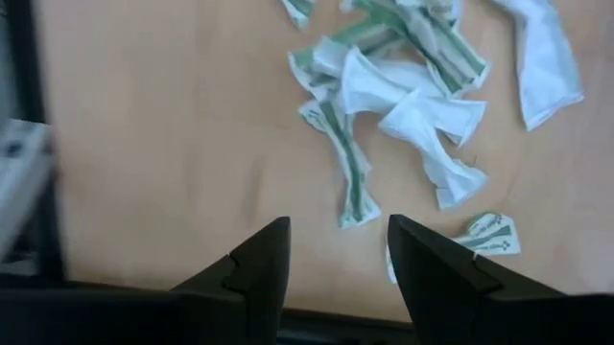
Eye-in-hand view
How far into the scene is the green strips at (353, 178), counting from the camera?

Approx. 0.185 meters

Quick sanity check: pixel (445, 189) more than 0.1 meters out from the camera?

Yes

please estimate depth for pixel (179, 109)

Approx. 0.170 meters

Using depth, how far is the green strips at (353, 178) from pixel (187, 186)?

Approx. 0.099 meters

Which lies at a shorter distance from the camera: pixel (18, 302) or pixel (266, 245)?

Pixel (18, 302)

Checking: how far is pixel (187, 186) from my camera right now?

Approx. 0.185 meters

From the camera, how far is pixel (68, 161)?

Approx. 0.178 meters

